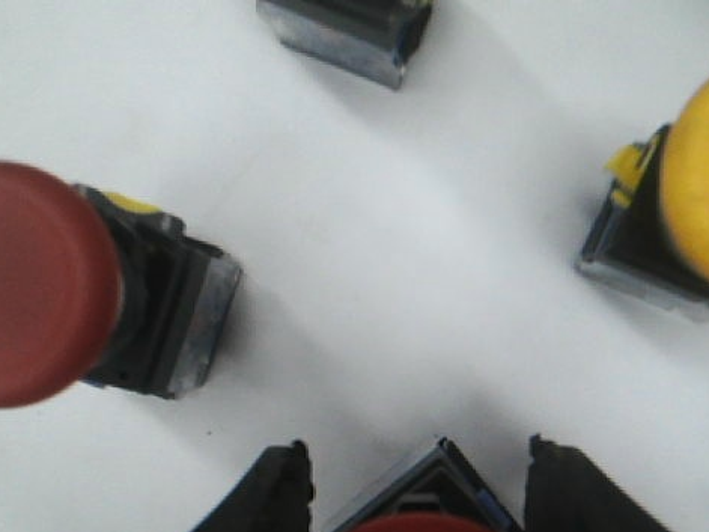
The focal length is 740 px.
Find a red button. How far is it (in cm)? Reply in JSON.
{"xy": [26, 256], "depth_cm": 11.2}
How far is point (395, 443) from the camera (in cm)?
18.5
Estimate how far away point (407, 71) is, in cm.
18.6
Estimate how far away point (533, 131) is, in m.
0.184
